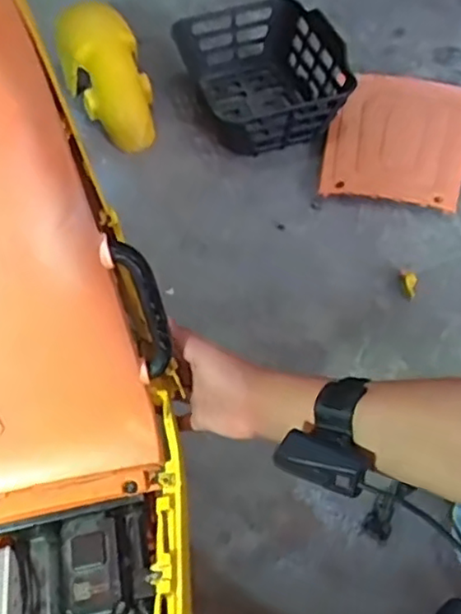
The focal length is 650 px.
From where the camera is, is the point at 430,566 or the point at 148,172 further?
the point at 148,172

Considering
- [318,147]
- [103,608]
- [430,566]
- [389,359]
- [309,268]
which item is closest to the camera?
[103,608]

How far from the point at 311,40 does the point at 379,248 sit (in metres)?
0.460

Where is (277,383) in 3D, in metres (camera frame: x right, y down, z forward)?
(0.041, 0.068, 0.570)

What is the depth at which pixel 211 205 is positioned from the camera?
1156 millimetres

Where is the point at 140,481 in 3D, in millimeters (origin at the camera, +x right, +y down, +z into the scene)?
(-86, 168, 605)

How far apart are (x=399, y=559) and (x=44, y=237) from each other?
23.28 inches

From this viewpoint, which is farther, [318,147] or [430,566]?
[318,147]

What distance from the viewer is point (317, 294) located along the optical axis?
108.7cm

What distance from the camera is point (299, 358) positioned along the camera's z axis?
102.5 centimetres

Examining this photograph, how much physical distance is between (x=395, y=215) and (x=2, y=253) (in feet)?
2.710

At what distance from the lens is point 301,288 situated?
3.578ft

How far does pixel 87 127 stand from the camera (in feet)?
4.141

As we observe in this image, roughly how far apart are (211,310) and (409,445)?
59.9 cm

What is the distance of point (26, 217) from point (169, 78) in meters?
0.982

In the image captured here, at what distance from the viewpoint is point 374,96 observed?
1.296m

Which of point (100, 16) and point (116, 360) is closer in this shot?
point (116, 360)

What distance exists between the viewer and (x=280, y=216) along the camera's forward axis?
1168 millimetres

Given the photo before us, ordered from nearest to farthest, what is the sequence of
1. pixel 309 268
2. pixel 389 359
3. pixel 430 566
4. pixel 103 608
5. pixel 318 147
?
pixel 103 608
pixel 430 566
pixel 389 359
pixel 309 268
pixel 318 147

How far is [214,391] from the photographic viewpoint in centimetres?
60.7

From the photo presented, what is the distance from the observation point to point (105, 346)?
0.558 metres

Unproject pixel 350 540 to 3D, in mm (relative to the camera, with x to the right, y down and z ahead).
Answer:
(155, 300, 813)

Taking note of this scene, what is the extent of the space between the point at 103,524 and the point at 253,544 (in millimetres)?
284
